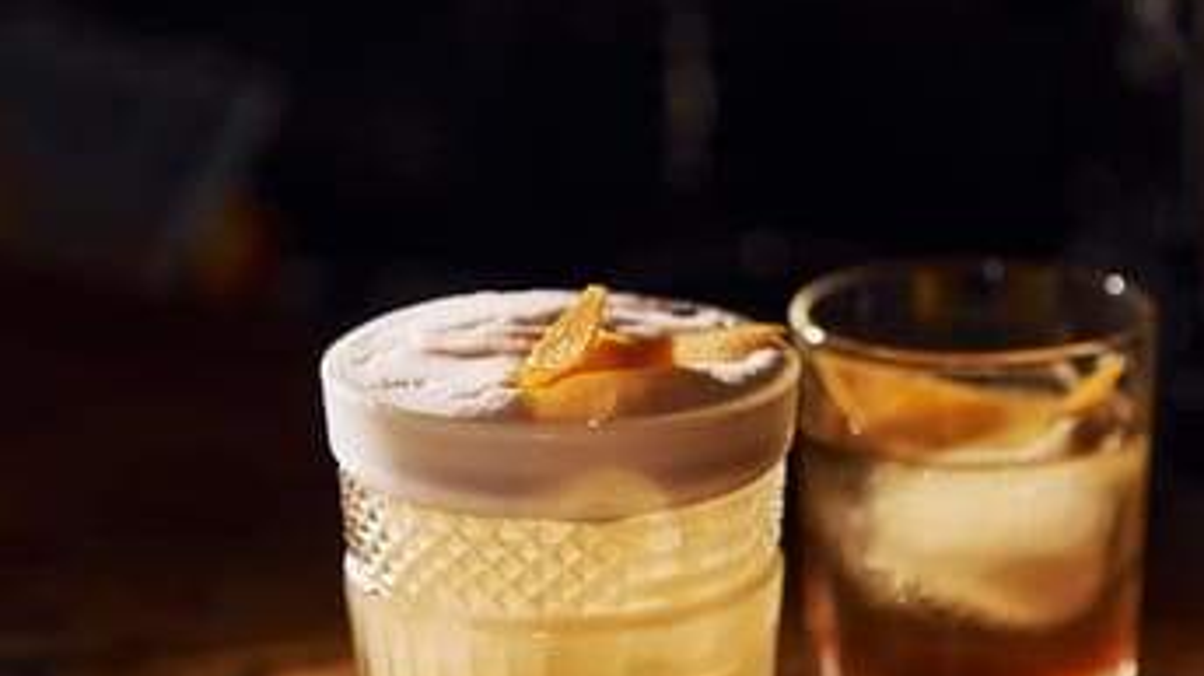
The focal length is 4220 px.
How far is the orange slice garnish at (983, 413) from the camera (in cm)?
84.6
